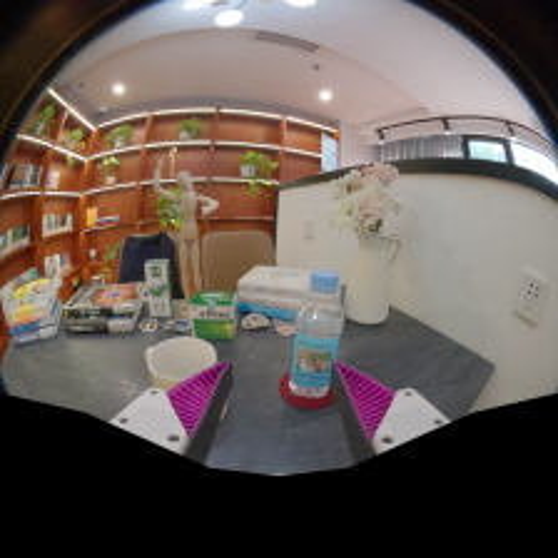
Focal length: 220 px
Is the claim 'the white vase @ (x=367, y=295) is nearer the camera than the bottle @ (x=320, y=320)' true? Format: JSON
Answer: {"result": "no"}
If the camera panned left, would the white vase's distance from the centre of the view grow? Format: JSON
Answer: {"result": "yes"}
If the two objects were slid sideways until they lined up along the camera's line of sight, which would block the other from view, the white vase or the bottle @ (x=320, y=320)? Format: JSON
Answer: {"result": "the bottle"}
